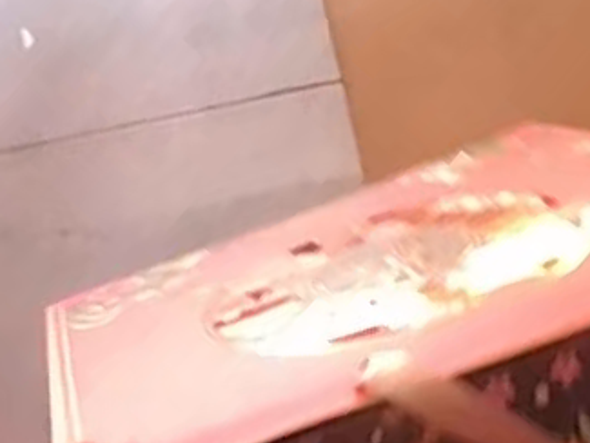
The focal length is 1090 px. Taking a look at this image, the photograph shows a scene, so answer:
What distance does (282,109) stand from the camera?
4.020 feet

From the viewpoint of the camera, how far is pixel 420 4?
125.0 cm

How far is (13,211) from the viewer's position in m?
1.267

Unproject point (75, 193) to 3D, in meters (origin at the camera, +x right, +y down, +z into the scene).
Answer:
(-0.254, -0.032, 1.252)

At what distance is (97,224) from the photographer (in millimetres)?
1234

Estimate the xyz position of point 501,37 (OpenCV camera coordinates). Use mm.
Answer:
(230, -205, 1213)

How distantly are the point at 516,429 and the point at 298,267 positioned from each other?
0.278 m

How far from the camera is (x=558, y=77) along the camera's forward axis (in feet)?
3.871

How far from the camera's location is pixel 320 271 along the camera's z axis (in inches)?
27.69

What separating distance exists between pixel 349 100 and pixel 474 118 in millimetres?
142

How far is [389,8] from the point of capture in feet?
4.125

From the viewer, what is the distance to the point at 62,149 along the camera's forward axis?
1.282 metres

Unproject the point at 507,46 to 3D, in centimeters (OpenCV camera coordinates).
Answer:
(23.5, -19.4, 120.8)

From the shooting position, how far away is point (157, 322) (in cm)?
72.0

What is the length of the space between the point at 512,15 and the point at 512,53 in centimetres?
4.9

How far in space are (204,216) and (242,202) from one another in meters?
0.046
